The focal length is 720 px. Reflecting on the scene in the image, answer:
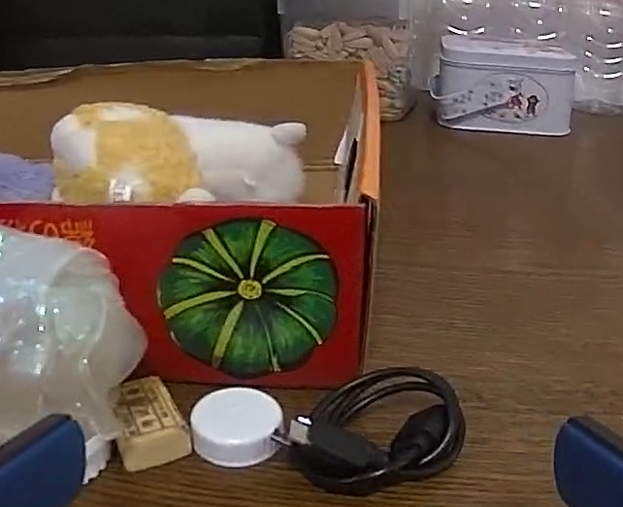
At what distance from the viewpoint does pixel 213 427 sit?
218mm

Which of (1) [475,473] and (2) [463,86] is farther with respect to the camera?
(2) [463,86]

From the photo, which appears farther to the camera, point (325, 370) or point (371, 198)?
point (325, 370)

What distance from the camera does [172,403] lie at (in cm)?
22.5

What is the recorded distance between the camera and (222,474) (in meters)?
0.212

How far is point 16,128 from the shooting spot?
45.3cm

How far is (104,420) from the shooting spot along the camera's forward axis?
0.648 ft

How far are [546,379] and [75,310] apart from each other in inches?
6.64

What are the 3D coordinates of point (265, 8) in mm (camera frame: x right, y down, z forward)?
(-37, -196, 555)

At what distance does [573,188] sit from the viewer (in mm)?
436

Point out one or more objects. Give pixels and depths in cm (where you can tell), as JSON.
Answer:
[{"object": "tin", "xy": [507, 95], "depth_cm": 52.6}, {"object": "tan block", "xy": [152, 421], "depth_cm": 21.7}, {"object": "black cable", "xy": [380, 425]}, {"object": "clear plastic bag", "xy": [31, 328]}, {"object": "yellow-white plush toy", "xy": [167, 153], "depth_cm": 26.4}]

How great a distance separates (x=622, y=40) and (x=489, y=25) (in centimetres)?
12.1

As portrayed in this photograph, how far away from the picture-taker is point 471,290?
316 mm

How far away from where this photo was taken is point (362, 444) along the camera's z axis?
20.4 cm

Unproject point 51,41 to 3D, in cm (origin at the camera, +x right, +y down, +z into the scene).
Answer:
(-23.2, -18.8, 59.6)

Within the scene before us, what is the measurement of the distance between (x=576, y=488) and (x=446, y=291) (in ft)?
0.641

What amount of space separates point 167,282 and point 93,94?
250 mm

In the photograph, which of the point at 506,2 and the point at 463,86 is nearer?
the point at 463,86
